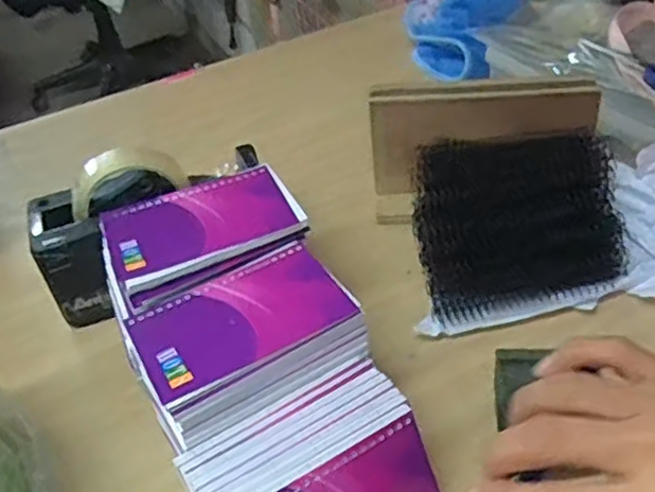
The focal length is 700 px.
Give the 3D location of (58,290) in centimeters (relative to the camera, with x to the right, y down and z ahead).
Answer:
(-22.5, 3.7, 58.1)

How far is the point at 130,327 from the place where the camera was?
0.440m

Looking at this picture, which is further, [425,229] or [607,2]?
[607,2]

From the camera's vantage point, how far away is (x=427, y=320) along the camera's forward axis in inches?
21.80

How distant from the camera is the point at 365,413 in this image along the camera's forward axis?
415 mm

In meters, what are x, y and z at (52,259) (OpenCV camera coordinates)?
(-0.214, 0.010, 0.542)

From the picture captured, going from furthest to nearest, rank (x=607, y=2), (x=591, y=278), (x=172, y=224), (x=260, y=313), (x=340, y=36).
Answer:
(x=340, y=36) → (x=607, y=2) → (x=591, y=278) → (x=172, y=224) → (x=260, y=313)

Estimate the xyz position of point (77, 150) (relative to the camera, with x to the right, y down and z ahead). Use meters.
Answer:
(-0.293, -0.112, 0.815)

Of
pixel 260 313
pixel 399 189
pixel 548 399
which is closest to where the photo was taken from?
pixel 548 399

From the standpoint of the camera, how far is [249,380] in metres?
0.407

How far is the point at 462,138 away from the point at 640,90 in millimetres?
195

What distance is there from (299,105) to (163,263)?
0.419 metres

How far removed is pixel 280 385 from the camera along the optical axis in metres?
0.414

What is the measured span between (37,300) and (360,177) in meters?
0.339

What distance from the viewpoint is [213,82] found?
906 millimetres

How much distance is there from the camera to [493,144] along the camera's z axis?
2.014 feet

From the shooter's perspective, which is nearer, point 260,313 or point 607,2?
point 260,313

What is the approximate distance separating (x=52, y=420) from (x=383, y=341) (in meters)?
0.272

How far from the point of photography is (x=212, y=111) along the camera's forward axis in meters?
0.855

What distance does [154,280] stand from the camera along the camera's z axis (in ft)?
1.531

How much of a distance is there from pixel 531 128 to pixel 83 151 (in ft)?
1.660

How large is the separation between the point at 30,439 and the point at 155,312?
4.56 inches

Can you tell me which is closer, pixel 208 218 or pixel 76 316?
pixel 208 218
